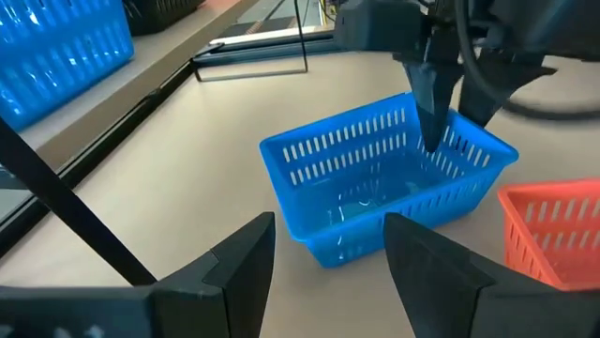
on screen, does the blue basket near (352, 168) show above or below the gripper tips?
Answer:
Above.
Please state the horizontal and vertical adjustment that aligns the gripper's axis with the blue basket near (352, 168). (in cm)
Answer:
Right 3.6 cm, then down 3.9 cm.
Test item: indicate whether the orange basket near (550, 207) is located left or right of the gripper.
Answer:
Right.
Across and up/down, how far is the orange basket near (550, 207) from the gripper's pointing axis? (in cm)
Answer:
Right 13.3 cm, then down 2.3 cm.
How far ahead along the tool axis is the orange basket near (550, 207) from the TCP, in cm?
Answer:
~6.0 cm.
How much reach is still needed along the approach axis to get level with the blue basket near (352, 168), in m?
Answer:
~0.173 m.
